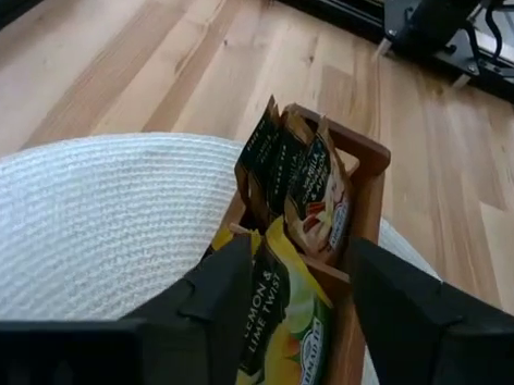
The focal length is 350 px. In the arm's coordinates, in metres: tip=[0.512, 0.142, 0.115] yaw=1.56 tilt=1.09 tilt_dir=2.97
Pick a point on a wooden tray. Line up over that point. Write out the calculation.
Wooden tray: at (344, 361)
Where the gripper would land: (277, 298)
Offset right in the picture ≈ 0.036 m
Offset up in the picture ≈ -0.014 m
Picture right, in the arm's axes = (cos(yaw), sin(yaw)) = (cos(1.56), sin(1.56)) = (0.011, 1.000)
Picture up, in the arm's axes = (-sin(yaw), cos(yaw)) = (-1.000, 0.011)
Move = offset right × picture right + offset up × picture up = 0.036 × (0.011, 1.000) + (-0.014) × (-1.000, 0.011) = (0.014, 0.036) m
Goal = tip + move = (0.512, 0.142) + (0.014, 0.036) = (0.526, 0.178) m
Length of the move = √(0.014² + 0.036²) = 0.039 m
Already lined up (within 0.02 m)? 0.039 ≥ 0.02, so no
